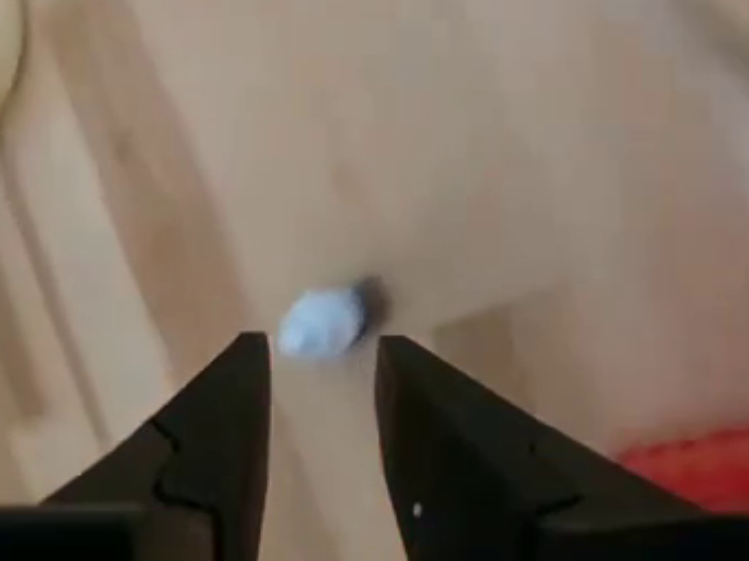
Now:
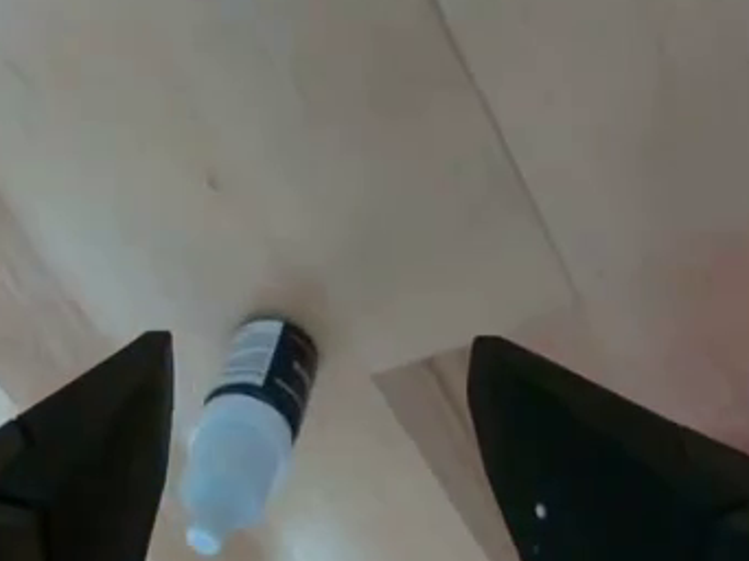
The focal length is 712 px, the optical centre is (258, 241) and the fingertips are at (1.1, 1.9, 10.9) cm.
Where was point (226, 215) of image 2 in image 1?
[346, 199]
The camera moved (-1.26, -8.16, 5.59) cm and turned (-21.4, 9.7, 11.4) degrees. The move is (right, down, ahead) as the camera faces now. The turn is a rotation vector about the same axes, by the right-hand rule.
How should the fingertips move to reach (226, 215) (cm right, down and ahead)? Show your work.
Same point in image 1: (346, 199)
Lens distortion: small
Without the rotation = (346, 199) rotated by (21.4, -9.7, -11.4) degrees = (188, -92)
Parallax in y = -92 - 215 = -307 px
Pixels from centre = -92 - 241 = -333 px
Depth = (focal length · move down - pixels from centre · move ahead) / parallax = (712 · (-8.16) - (-333) · 5.59) / (-307) = (-5809.92 - (-1861.47)) / (-307) = -3948.45 / (-307) = 12.9 cm
Right of the camera = (x - centre x) · depth / focal length = (226 - 258) · 12.9 / 712 = -0.6 cm
Down from the camera = (y - centre y) · depth / focal length = (215 - 241) · 12.9 / 712 = -0.5 cm
From the fingertips = (right, down, depth) - fingertips = (-0.6, -0.5, 12.9) - (1.1, 1.9, 10.9) = (-1.7, -2.4, 2.0) cm
Between the fingers? no
